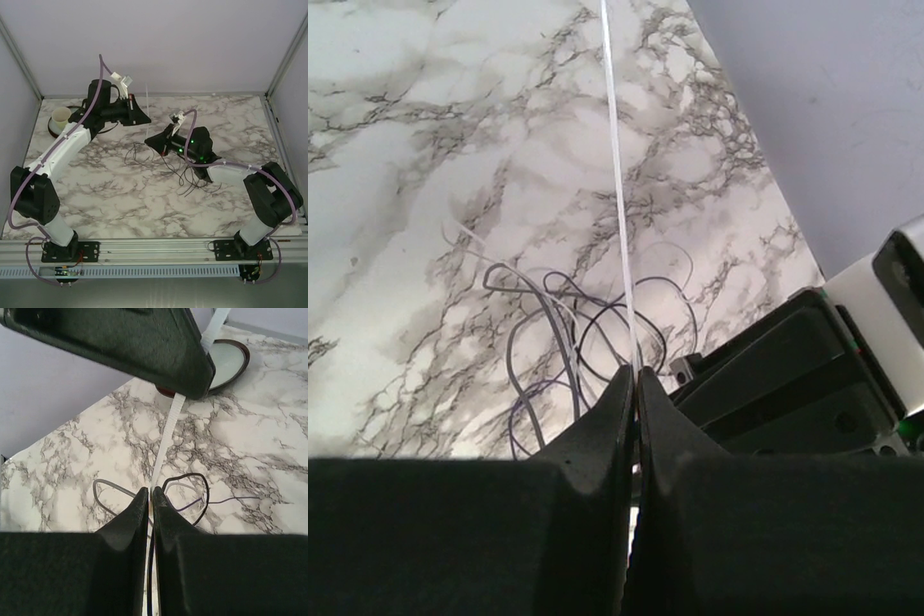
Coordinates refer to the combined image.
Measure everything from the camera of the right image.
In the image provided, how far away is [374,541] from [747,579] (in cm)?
2.3

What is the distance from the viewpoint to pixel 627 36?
21.48 inches

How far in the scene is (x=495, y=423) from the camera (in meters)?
0.391

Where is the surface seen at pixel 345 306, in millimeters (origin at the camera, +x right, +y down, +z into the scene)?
(-179, 0, 340)

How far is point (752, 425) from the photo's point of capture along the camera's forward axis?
0.616ft

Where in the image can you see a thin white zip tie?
(619, 192)

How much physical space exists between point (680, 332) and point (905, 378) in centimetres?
35.2

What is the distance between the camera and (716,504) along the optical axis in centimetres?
3.2

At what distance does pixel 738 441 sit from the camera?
190mm

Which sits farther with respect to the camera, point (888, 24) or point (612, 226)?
point (888, 24)

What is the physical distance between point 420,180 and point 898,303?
1.108 ft

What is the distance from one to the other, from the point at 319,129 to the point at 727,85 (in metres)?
0.491

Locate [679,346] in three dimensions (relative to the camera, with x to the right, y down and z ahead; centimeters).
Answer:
(6.7, 4.0, 52.4)

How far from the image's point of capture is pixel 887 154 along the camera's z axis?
0.658 meters

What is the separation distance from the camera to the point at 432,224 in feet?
1.263

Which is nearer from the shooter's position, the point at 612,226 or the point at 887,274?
the point at 887,274

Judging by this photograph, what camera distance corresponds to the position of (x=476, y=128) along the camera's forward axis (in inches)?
16.48

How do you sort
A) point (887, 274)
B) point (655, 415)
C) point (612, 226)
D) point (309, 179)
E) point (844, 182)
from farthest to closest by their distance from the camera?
1. point (844, 182)
2. point (612, 226)
3. point (309, 179)
4. point (887, 274)
5. point (655, 415)
